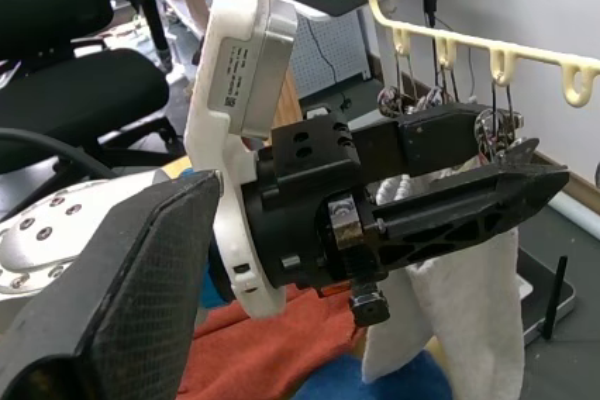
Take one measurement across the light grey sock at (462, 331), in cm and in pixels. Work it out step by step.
Physical span ≈ 9.8 cm
Edge pixels: (367, 337), (521, 328)
Apparent span = sqrt((521 - 367)^2 + (337 - 328)^2) = 154 px
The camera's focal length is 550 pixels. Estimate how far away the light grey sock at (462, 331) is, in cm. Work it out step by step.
Depth = focal length * physical span / apparent span = 550 * 9.8 / 154 = 35.0 cm
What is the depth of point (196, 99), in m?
0.180
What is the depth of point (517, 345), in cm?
34.1
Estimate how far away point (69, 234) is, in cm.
19.4
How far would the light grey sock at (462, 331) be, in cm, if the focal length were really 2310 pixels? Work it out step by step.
Depth = focal length * physical span / apparent span = 2310 * 9.8 / 154 = 147.0 cm
